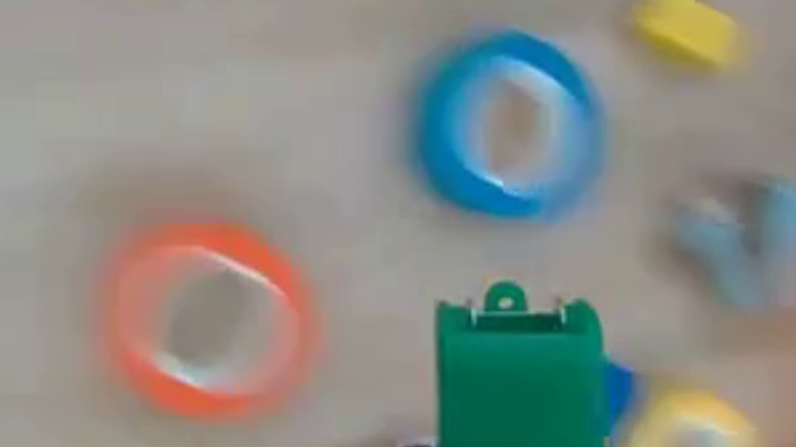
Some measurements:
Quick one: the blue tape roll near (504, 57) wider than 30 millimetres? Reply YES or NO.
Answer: YES
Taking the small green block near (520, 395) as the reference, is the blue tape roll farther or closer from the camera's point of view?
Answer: Farther
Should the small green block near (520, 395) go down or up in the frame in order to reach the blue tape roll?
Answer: Up
